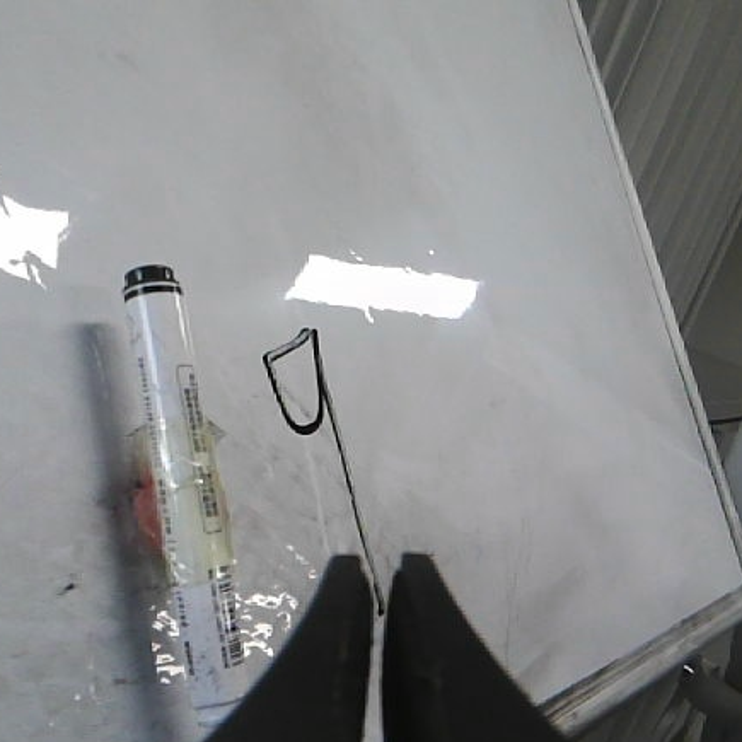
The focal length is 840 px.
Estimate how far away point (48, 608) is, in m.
0.202
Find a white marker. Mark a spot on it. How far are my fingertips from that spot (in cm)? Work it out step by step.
Where the fingertips would meet: pixel (381, 614), depth ≈ 11.6 cm
White marker: pixel (181, 442), depth ≈ 21.7 cm
Forward = object depth − fingertip depth = 21.7 − 11.6 = 10.1 cm
Right of the fingertips ≈ -5.2 cm
Down from the fingertips ≈ -1.6 cm
Distance = √(forward² + right² + down²) = √(10.1² + (-5.2)² + (-1.6)²) = 11.5 cm
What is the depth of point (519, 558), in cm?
38.3
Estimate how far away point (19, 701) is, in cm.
19.0
